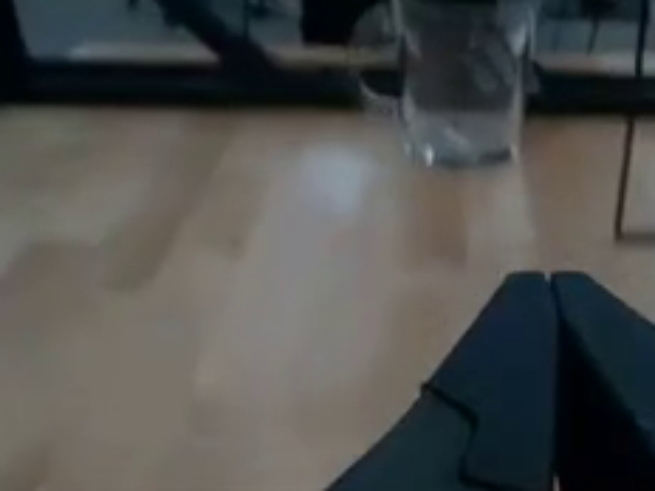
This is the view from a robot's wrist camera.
Question: Determine whether the spot at pixel [100, 469] is located at a distance greater than 0.7 m from the camera. Yes or no?
Answer: no

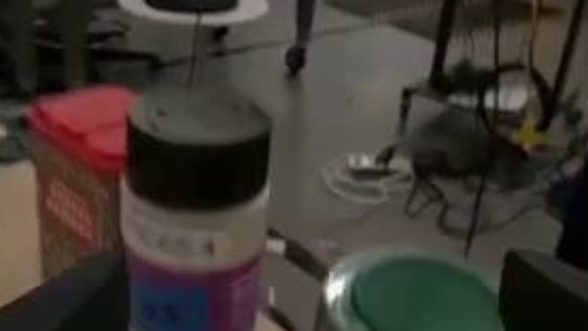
Question: Determine whether the spot at pixel [323, 32] is located at a distance greater than 2 m from the camera. Yes or no?
Answer: yes

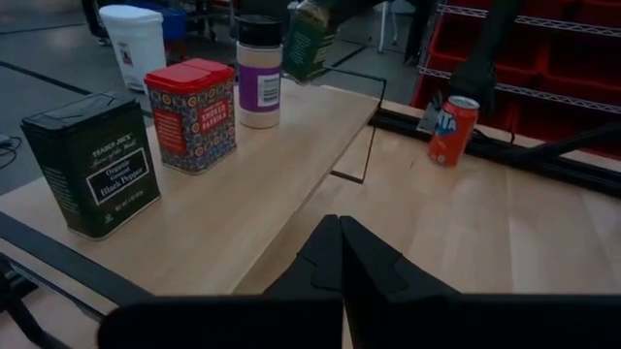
Question: Determine whether the spot at pixel [18, 156] is located at a distance greater than 4.4 m from the camera. Yes or no?
Answer: no

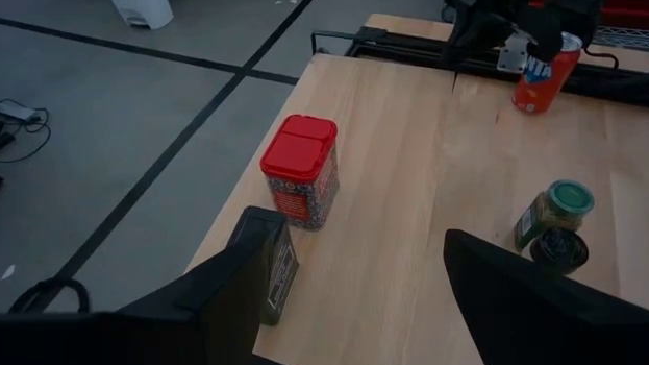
Question: Determine whether the spot at pixel [389, 323] is located at a distance greater than 0.87 m from the camera. Yes or no?
Answer: no

